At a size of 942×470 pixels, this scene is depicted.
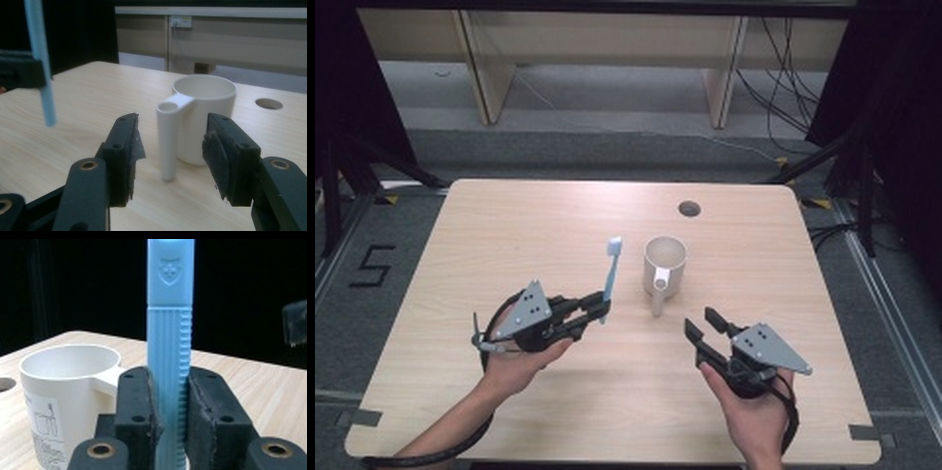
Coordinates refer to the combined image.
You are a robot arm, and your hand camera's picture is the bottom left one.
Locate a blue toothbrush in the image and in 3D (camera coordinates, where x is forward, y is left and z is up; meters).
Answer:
(169, 338), at (0.085, -0.004, 0.004)

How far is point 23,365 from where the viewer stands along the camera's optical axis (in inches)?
9.80

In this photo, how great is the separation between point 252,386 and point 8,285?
1.109 metres

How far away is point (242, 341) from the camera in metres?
0.915

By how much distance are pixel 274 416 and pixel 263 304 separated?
0.544 meters

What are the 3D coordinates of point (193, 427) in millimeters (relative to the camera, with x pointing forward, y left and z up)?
(85, -10, -18)

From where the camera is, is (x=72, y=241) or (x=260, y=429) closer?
(x=260, y=429)

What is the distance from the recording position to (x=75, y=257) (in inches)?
47.34

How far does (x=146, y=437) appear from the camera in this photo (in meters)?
0.068

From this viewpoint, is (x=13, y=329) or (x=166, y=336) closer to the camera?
(x=166, y=336)

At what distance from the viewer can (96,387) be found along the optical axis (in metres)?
0.228

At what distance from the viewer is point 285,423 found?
36.2cm

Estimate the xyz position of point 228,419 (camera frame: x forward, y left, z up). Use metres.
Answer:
(0.070, -0.015, -0.013)

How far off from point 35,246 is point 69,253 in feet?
0.405

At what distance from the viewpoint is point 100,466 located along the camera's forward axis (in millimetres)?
58

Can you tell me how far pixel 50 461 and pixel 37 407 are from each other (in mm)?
46

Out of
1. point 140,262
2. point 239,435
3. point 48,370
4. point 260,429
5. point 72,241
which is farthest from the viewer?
point 72,241

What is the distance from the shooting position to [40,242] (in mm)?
1211
